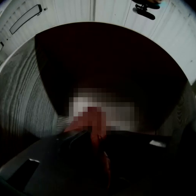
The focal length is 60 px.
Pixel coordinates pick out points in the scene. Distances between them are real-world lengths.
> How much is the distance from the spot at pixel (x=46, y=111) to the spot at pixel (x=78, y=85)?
approx 9.3 centimeters
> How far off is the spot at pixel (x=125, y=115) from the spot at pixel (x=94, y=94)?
Roughly 9.4 centimeters.
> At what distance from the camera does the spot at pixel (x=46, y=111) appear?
I'd say 8.2 centimeters.
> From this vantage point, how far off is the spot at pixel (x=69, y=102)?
Roughly 13.1 centimeters.
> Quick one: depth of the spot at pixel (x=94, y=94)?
14.0 centimeters or so.
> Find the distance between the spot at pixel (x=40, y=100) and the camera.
Depth: 6.6 centimeters.
